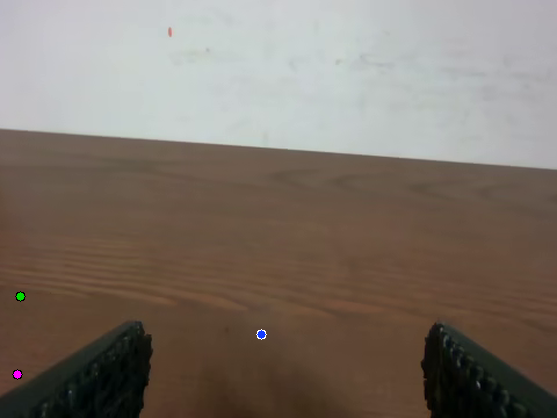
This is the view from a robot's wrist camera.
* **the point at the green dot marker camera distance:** 31.7cm
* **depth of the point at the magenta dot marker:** 25.8cm
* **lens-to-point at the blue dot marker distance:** 29.4cm
